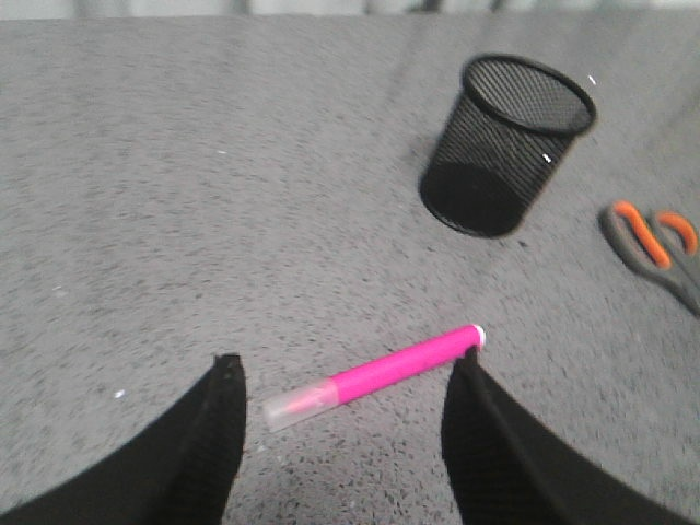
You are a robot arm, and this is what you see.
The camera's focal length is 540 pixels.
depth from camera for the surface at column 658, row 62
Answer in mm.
It's about 634 millimetres away.

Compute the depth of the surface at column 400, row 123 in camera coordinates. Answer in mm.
It's about 461 millimetres away.

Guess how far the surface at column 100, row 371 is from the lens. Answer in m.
Roughly 0.265 metres from the viewpoint.

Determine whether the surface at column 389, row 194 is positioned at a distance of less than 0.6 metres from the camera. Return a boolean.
True

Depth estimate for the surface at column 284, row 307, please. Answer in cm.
The depth is 31.1 centimetres.

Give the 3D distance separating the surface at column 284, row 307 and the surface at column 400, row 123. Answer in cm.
Around 22.0 centimetres, point to point.

